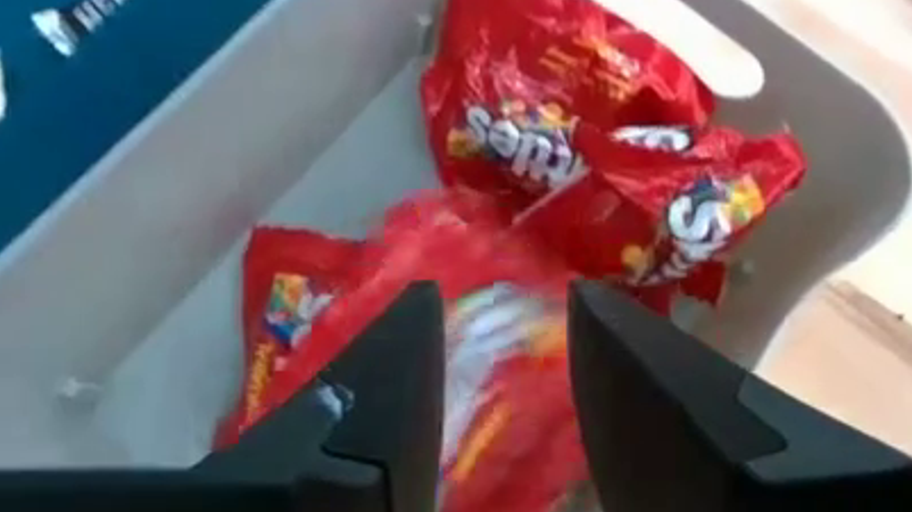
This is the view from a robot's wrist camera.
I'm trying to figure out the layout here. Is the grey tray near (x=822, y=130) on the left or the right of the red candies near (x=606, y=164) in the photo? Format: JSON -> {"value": "right"}
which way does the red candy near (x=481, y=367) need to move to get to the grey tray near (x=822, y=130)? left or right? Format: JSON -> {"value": "right"}
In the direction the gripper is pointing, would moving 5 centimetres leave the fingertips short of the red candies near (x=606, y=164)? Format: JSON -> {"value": true}
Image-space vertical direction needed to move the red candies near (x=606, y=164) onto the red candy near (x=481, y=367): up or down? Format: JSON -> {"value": "down"}
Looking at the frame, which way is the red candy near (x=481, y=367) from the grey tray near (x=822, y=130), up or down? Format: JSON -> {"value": "down"}
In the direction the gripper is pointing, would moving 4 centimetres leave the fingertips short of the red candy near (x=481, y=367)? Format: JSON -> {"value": true}
